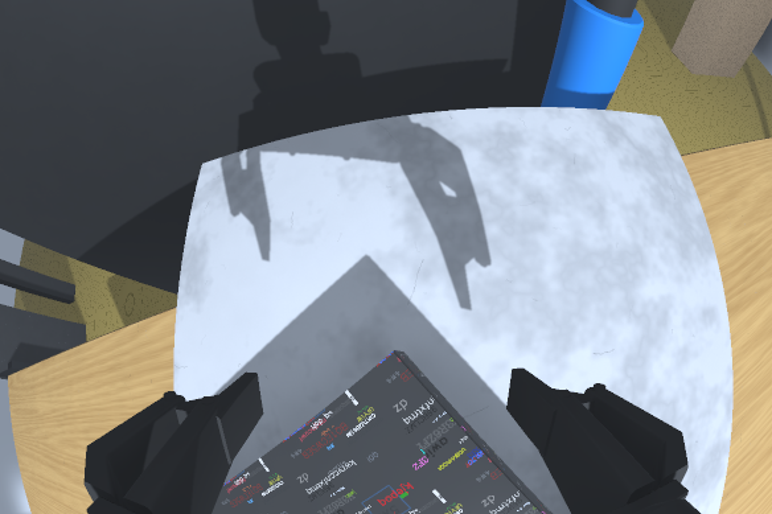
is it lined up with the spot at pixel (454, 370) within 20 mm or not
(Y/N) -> N
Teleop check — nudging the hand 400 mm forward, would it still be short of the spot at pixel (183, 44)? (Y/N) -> N
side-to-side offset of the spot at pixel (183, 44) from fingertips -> 229 mm left
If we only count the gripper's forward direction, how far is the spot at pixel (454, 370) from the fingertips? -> 38 mm
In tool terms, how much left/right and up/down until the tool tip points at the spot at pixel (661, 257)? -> 172 mm right and 55 mm up
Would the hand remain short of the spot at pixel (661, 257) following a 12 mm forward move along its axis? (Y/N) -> Y
